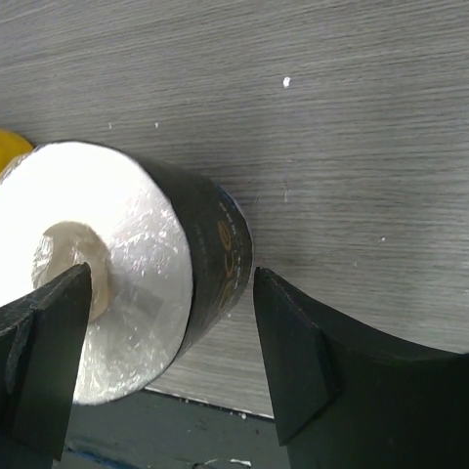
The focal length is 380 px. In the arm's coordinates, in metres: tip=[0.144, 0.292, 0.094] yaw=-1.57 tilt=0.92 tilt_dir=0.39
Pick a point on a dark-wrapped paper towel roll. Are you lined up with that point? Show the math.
Dark-wrapped paper towel roll: at (159, 234)
Going straight down, the gripper lands at: (172, 280)
Gap right in the picture ≈ 0.005 m, ignoring height (the point only appears left of the landing spot because of the viewpoint)
Gap up in the picture ≈ 0.019 m
Picture right, in the arm's axes = (cos(yaw), sin(yaw)) = (cos(-1.57), sin(-1.57)) = (0.001, -1.000)
Picture up, in the arm's axes = (-sin(yaw), cos(yaw)) = (1.000, 0.001)
Move = gap right × picture right + gap up × picture up = 0.005 × (0.001, -1.000) + 0.019 × (1.000, 0.001) = (0.019, -0.005) m
New position = tip + move = (0.144, 0.292) + (0.019, -0.005) = (0.163, 0.287) m
Distance to move = √(0.019² + (-0.005)²) = 0.01965 m
Lined up (within 0.02 m)? 0.01965 < 0.02, so yes
